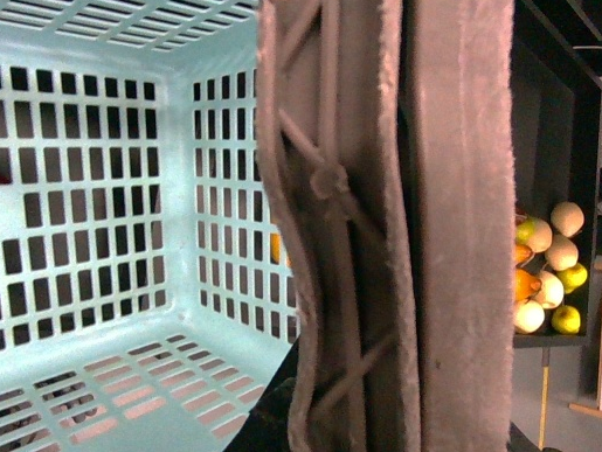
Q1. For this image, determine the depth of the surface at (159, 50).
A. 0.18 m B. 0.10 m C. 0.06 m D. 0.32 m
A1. D.

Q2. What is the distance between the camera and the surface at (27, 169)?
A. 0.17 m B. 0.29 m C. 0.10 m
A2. B.

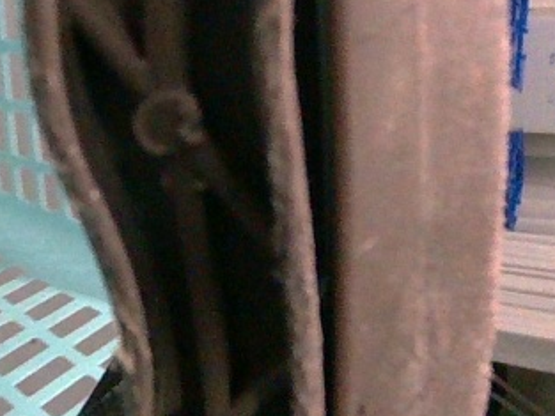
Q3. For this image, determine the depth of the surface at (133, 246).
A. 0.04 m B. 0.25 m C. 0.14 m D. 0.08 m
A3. D.

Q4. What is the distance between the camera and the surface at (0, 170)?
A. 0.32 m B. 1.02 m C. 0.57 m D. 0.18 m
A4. A.

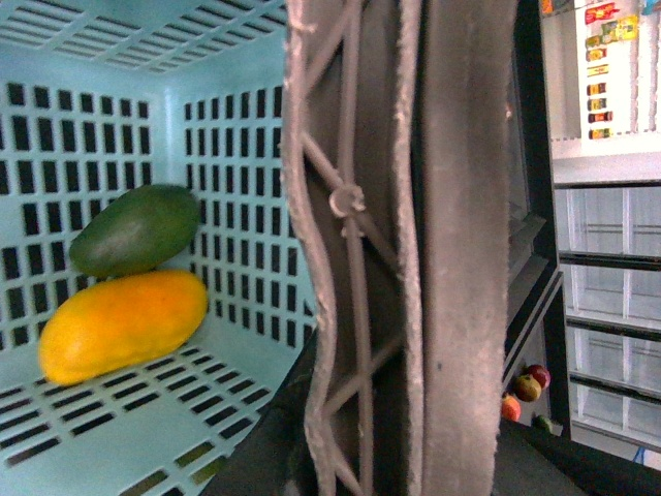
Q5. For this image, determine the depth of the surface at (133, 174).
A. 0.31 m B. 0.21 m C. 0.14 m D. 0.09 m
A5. A.

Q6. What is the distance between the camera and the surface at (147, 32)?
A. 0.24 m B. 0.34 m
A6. A.

